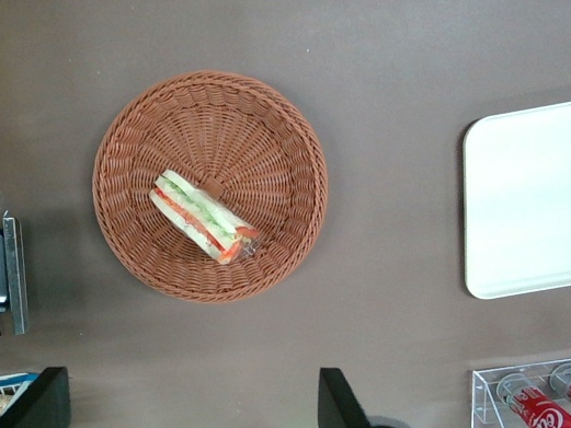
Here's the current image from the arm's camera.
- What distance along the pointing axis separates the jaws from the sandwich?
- The sandwich: 0.322 meters.
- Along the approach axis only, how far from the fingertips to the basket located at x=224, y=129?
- 0.411 meters ahead.
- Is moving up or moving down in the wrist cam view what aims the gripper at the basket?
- Shift up.
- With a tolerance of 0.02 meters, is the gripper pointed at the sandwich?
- yes
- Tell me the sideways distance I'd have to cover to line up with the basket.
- Maybe 0.009 meters right.
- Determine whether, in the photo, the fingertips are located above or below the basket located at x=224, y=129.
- In the photo, the fingertips are below the basket located at x=224, y=129.
